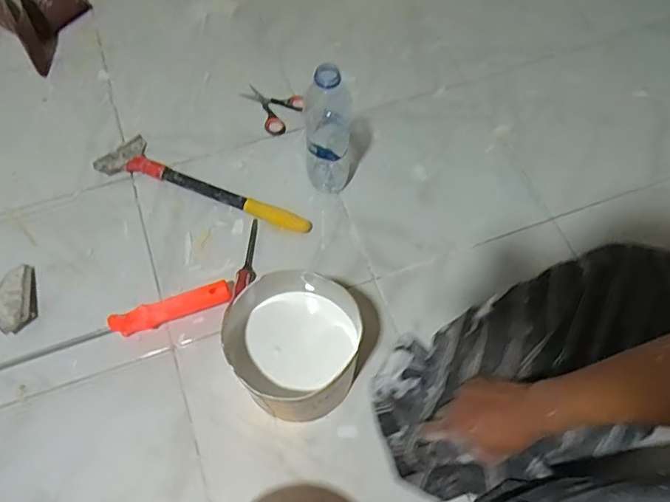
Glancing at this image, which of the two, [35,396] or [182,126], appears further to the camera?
[182,126]

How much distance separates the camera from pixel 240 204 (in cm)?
81.0

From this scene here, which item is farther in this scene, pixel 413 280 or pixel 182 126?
pixel 182 126

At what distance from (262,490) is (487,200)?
549mm

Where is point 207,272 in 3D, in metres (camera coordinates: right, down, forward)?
(-0.190, 0.031, 0.775)

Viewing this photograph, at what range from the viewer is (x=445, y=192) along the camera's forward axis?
33.05 inches

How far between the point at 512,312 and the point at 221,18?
779mm

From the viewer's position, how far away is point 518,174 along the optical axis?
87.5cm

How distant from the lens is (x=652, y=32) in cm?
101.2

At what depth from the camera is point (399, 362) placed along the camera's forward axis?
68.9cm

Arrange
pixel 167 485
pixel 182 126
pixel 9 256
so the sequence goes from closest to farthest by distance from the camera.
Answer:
1. pixel 167 485
2. pixel 9 256
3. pixel 182 126

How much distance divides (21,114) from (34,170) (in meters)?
0.141

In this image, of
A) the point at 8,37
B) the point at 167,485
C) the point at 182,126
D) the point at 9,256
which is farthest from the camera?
the point at 8,37

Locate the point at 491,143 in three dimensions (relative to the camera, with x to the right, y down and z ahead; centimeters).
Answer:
(26.8, -18.4, 88.7)

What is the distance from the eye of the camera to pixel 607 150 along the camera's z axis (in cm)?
90.1

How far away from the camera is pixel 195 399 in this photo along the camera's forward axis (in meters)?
0.693

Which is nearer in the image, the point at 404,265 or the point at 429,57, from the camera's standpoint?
the point at 404,265

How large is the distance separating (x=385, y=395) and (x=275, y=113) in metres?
0.521

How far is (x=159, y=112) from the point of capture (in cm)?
92.0

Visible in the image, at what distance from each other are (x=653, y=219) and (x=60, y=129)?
3.299ft

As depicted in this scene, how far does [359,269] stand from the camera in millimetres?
773

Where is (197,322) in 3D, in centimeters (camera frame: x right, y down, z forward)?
(-19.3, 10.0, 72.9)

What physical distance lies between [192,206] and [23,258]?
26.3 cm
